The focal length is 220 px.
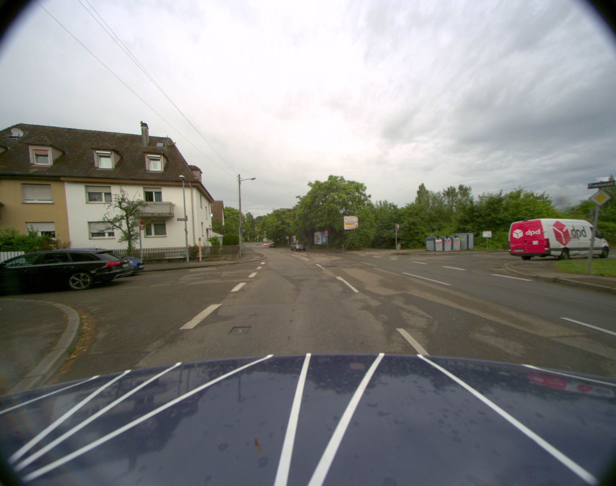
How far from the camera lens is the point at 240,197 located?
26.8m

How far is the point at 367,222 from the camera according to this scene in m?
29.1

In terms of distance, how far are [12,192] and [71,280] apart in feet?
53.7

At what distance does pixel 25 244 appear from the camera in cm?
1365

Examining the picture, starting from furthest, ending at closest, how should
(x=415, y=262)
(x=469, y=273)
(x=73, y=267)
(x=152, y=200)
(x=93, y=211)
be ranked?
1. (x=152, y=200)
2. (x=93, y=211)
3. (x=415, y=262)
4. (x=469, y=273)
5. (x=73, y=267)

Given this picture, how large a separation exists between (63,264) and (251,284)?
6.71 meters

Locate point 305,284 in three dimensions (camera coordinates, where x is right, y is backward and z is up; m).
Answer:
(-0.14, -8.49, -1.54)

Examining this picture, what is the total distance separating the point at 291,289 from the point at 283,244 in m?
69.8

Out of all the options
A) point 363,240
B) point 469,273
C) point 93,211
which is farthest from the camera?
point 363,240

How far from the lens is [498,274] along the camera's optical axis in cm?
979

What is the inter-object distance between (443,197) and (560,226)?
2497 centimetres

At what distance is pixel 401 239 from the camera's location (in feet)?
109

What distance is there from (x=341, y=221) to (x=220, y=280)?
22.3m

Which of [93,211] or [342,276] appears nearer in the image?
[342,276]

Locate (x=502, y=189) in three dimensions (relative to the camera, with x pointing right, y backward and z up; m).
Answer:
(28.96, -32.37, 8.44)

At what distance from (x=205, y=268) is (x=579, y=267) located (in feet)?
63.5

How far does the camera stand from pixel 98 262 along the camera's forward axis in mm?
8030

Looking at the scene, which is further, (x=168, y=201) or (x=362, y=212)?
(x=362, y=212)

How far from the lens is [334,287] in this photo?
7.68 m

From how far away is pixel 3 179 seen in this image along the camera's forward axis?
15.6 meters

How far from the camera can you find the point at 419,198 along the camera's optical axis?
161 ft

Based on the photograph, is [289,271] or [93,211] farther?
[93,211]

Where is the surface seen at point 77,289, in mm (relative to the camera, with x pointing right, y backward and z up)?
(-8293, -7750, -1578)
